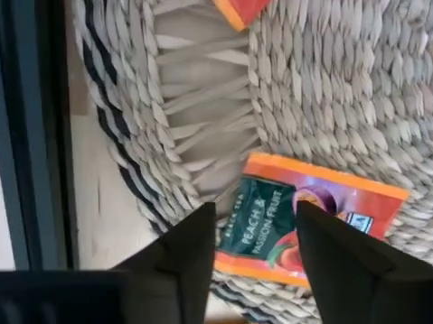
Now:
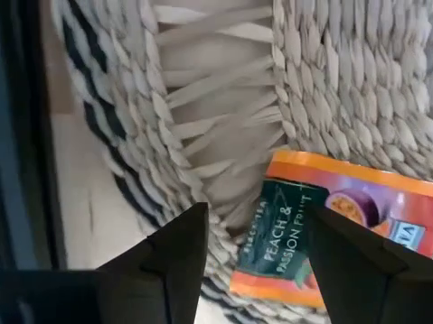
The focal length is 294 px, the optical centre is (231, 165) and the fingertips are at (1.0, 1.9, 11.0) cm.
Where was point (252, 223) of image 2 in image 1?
[232, 212]
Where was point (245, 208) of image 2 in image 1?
[225, 197]
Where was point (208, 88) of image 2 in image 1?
[197, 100]
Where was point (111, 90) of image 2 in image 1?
[120, 99]
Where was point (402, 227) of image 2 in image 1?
[355, 218]
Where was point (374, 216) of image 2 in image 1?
[333, 208]
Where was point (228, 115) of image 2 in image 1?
[212, 122]
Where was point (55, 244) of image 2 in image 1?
[69, 225]
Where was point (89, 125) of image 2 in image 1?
[101, 125]
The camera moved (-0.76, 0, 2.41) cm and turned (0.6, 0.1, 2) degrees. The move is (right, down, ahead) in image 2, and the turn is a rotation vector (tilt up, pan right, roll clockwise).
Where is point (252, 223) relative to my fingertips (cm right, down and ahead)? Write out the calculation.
Same point in image 1: (232, 212)
Lens distortion: small
Without the rotation = (232, 212) rotated by (-0.6, -0.1, -2) degrees = (233, 215)
Disparity in x = 233 - 252 = -19 px
Pixels from centre = 233 - 231 = 2 px
Depth = (focal length * move right - pixels from centre * move ahead) / disparity = (294 * (-0.76) - 2 * 2.41) / (-19) = (-223.44 - 4.82) / (-19) = -228.26 / (-19) = 12.0 cm
Right of the camera = (x - centre x) * depth / focal length = (252 - 231) * 12.0 / 294 = 0.9 cm
Down from the camera = (y - centre y) * depth / focal length = (223 - 165) * 12.0 / 294 = 2.4 cm
Offset = (right, down, depth) - fingertips = (0.9, 2.4, 12.0) - (1.0, 1.9, 11.0) = (-0.1, 0.5, 1.0) cm
Is that point where the fingertips would close? maybe
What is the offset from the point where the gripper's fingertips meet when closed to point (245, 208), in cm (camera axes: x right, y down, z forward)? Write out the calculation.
Same point in image 1: (225, 197)
Lens distortion: small
Without the rotation = (225, 197) rotated by (-0.6, -0.1, -2) degrees = (226, 200)
Disparity in x = 226 - 245 = -19 px
Pixels from centre = 226 - 231 = -5 px
Depth = (focal length * move right - pixels from centre * move ahead) / disparity = (294 * (-0.76) - (-5) * 2.41) / (-19) = (-223.44 - (-12.05)) / (-19) = -211.39 / (-19) = 11.1 cm
Right of the camera = (x - centre x) * depth / focal length = (245 - 231) * 11.1 / 294 = 0.5 cm
Down from the camera = (y - centre y) * depth / focal length = (208 - 165) * 11.1 / 294 = 1.6 cm
Offset = (right, down, depth) - fingertips = (0.5, 1.6, 11.1) - (1.0, 1.9, 11.0) = (-0.5, -0.3, 0.1) cm
Is that point where the fingertips would close? yes
